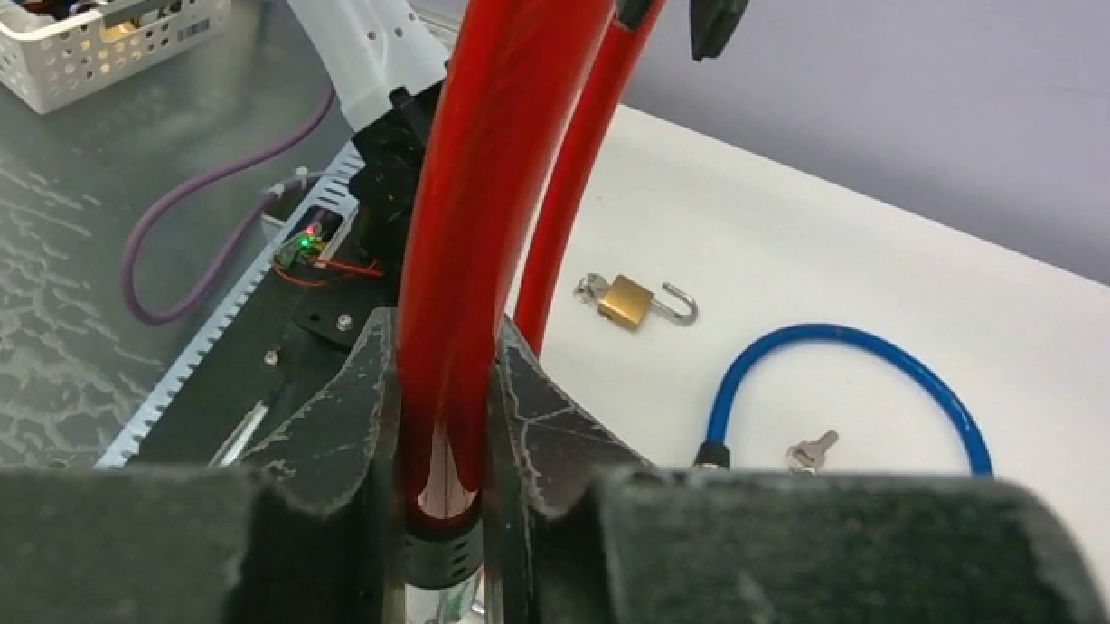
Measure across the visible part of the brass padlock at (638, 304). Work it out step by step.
Physical span ≈ 9.4 cm
Opposite edges: (576, 294), (697, 314)
Apparent span = √((697 - 576)² + (314 - 294)²) = 123 px
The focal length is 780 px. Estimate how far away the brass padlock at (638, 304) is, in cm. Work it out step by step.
Distance = focal length · physical span / apparent span = 780 · 9.4 / 123 = 59.6 cm
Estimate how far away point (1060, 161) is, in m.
0.677
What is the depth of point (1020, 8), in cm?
61.1
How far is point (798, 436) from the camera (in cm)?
53.1
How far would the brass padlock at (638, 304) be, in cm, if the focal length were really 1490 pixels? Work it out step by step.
Distance = focal length · physical span / apparent span = 1490 · 9.4 / 123 = 113.9 cm
